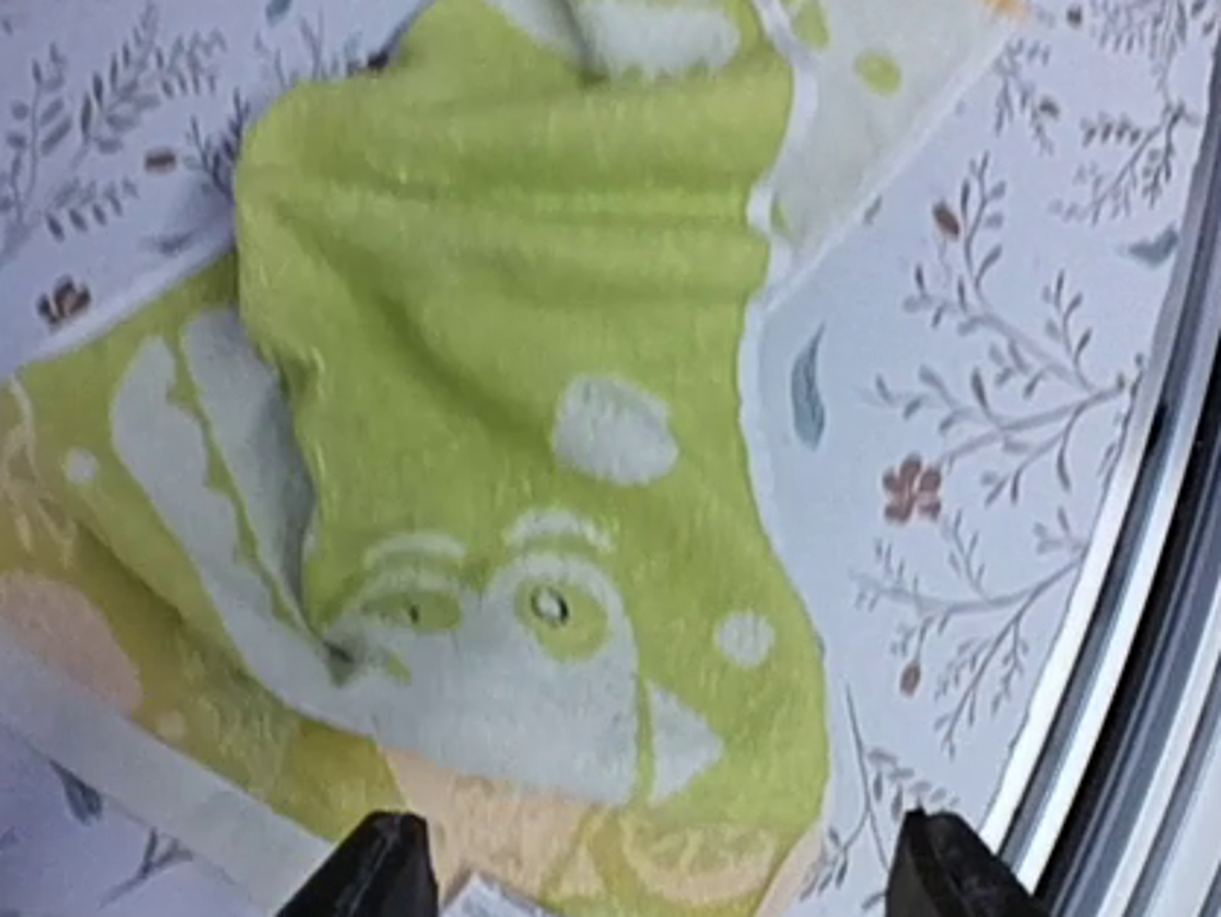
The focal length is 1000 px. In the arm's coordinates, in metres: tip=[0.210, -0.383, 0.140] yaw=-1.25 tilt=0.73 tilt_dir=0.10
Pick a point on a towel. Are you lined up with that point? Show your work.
Towel: pixel (425, 547)
Spot straight below the gripper: (565, 740)
Error right in the image ≈ -0.031 m
Error up in the image ≈ 0.042 m
Image right, in the arm's axes = (cos(yaw), sin(yaw)) = (cos(-1.25), sin(-1.25)) = (0.315, -0.949)
Image up, in the arm's axes = (-sin(yaw), cos(yaw)) = (0.949, 0.315)
Move = error right × image right + error up × image up = -0.031 × (0.315, -0.949) + 0.042 × (0.949, 0.315) = (0.030, 0.043) m
Target = tip + move = (0.210, -0.383) + (0.030, 0.043) = (0.240, -0.340) m
Length of the move = √(0.030² + 0.043²) = 0.052 m
Lined up (within 0.02 m)? 0.052 ≥ 0.02, so no
